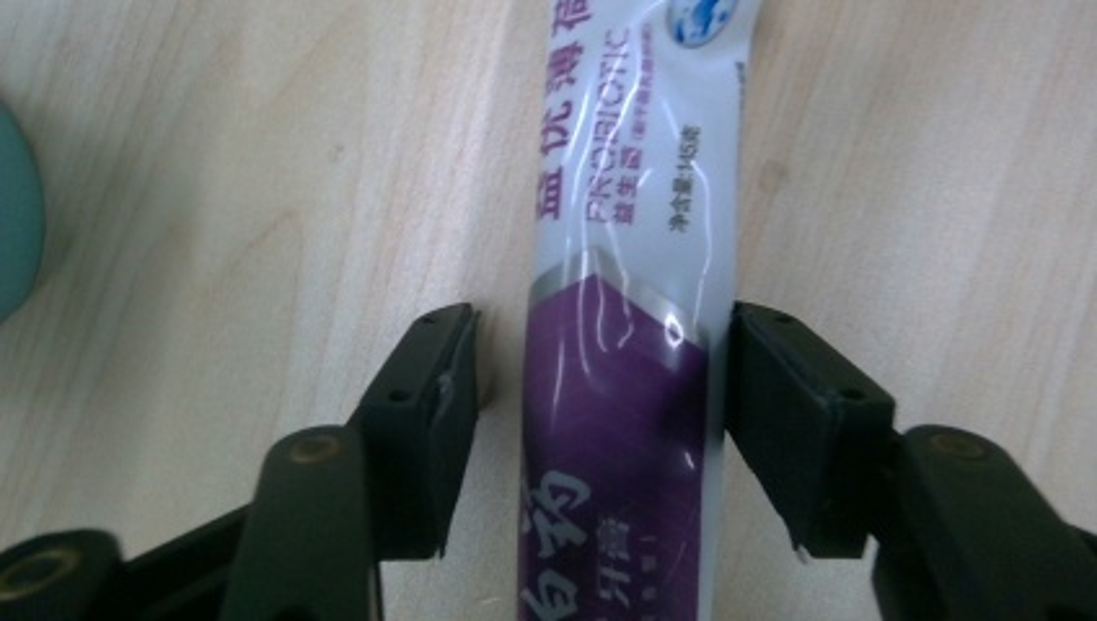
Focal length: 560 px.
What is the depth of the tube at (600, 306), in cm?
7.9
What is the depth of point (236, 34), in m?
0.110
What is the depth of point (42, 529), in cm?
11.3
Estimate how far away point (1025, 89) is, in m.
0.109
